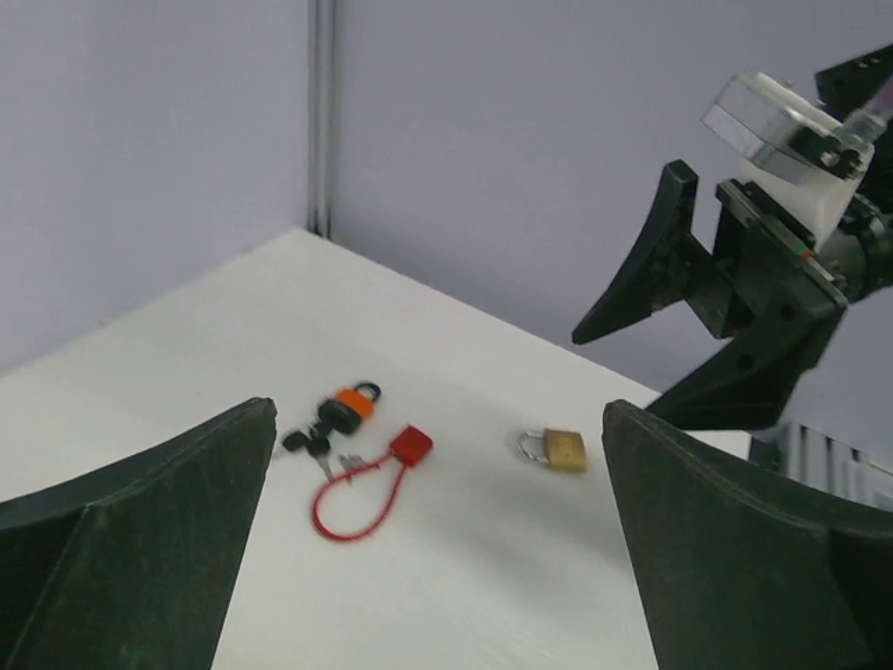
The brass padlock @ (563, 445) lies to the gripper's right.
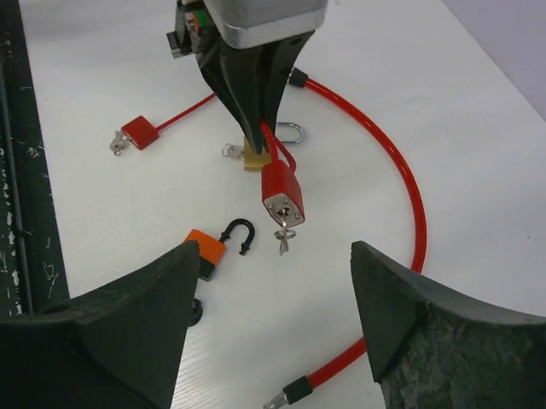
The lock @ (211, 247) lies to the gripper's left.
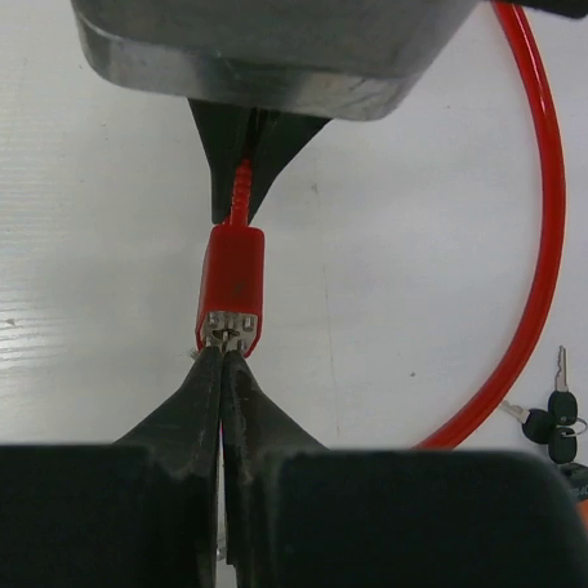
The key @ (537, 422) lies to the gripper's right.
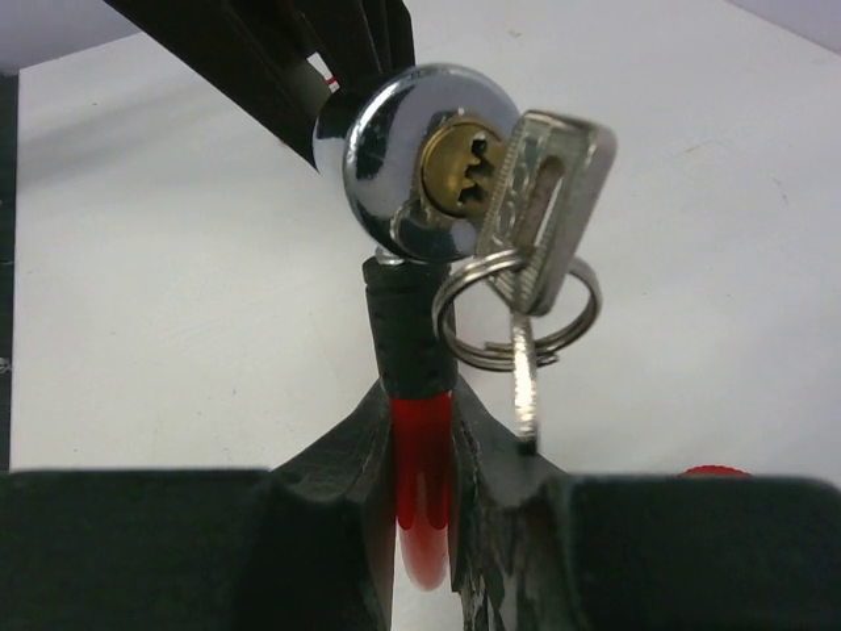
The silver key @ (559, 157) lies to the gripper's right.
